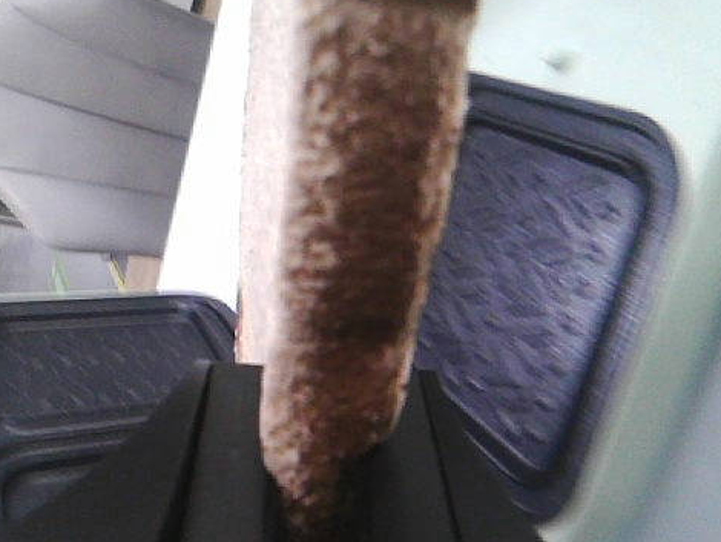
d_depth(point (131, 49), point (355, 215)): 1.222 m
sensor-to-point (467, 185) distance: 0.298 m
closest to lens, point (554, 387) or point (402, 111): point (402, 111)
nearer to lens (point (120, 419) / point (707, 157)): point (707, 157)
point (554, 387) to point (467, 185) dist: 0.088 m
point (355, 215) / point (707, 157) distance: 0.172 m
